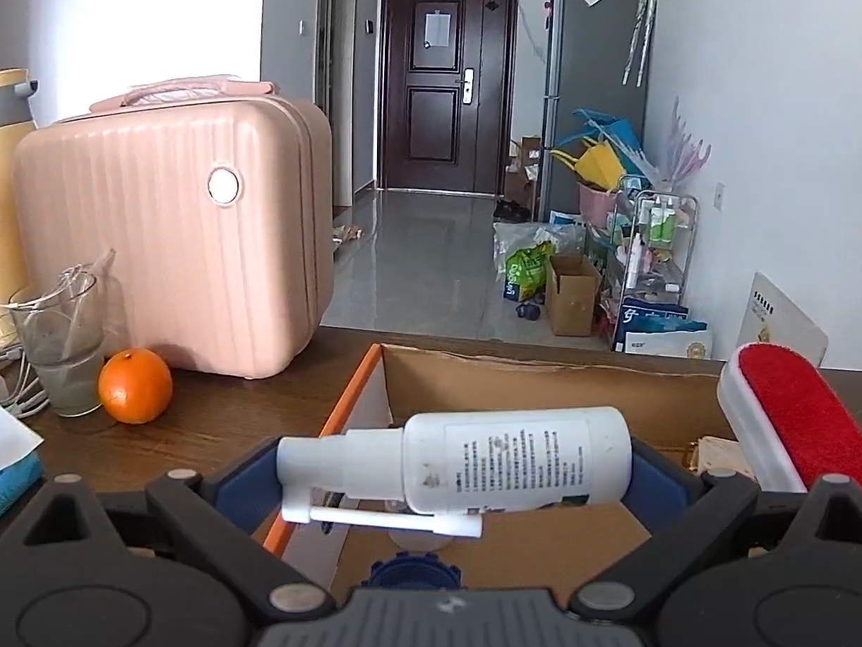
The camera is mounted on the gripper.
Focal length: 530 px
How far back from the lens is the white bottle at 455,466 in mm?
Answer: 126 millimetres
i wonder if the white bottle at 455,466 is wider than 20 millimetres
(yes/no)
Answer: yes
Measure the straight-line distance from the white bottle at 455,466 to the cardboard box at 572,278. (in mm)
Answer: 2093 millimetres
